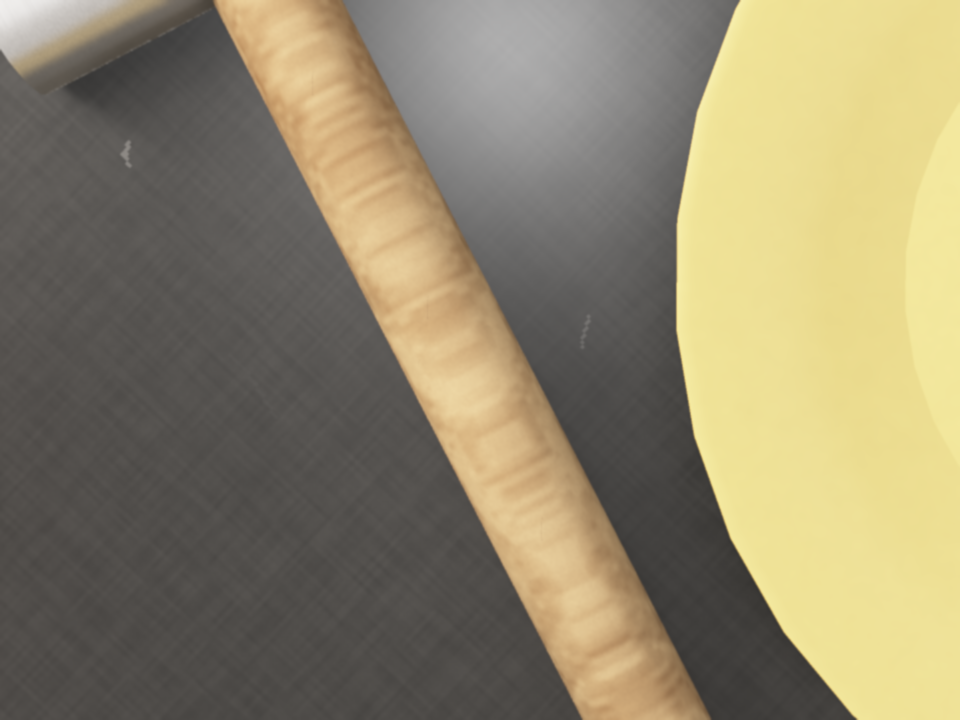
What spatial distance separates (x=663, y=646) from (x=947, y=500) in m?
0.073

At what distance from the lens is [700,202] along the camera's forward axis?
0.761 feet

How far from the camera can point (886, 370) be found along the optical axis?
24.9cm

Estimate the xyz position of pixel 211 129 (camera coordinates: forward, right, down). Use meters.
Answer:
(0.254, -0.061, -0.053)

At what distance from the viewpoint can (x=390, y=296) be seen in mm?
232

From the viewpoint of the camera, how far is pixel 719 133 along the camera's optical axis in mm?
232

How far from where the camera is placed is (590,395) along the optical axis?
0.255 meters

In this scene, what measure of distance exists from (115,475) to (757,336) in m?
0.148

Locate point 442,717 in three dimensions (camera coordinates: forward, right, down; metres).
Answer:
(0.257, -0.009, 0.083)

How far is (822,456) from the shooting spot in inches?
9.52

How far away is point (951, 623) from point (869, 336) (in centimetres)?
6.5

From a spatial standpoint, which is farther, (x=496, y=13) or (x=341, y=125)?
(x=496, y=13)

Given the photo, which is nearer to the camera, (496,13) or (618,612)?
(618,612)

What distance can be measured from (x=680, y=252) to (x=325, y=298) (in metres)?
0.081

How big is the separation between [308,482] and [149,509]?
3.7 cm

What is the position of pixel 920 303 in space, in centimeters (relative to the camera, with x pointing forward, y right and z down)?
(25.1, 9.9, -1.3)

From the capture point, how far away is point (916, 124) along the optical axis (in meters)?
0.248

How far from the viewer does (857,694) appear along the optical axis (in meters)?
0.234

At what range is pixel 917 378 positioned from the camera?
25.1 centimetres

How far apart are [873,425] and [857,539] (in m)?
0.026
